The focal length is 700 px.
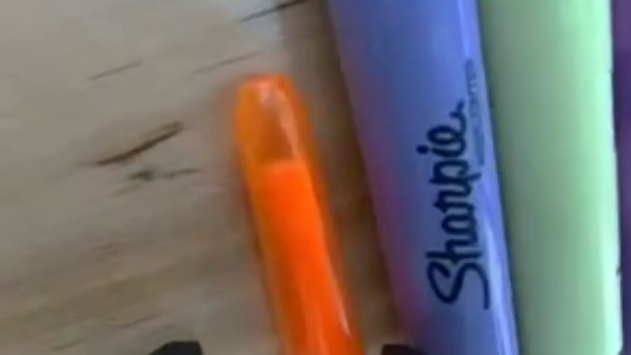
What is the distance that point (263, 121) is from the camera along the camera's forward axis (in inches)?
3.65

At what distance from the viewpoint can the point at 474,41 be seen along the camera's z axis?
9.2cm

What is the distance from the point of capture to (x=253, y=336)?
10.4cm

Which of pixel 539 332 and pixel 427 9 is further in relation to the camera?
pixel 539 332

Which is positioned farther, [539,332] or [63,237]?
[539,332]

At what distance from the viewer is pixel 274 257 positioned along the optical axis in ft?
0.318

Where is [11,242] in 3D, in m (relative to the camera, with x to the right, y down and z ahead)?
(-0.039, 0.008, 0.087)

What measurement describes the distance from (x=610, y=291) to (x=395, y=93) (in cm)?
4.7

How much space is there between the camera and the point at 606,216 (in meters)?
0.105

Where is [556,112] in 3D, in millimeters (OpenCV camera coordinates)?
(31, -8, 98)

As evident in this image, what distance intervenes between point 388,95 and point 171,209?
3.2cm

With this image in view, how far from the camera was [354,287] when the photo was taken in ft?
0.355

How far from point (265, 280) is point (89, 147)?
3.2 cm

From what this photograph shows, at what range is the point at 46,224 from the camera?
3.45 inches

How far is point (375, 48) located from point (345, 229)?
28 millimetres

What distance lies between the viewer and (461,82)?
92mm

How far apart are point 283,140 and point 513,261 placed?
0.040 metres

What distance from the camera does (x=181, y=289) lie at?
9.7cm

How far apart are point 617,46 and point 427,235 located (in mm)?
38

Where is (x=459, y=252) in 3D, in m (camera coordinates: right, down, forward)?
(0.019, 0.011, 0.098)
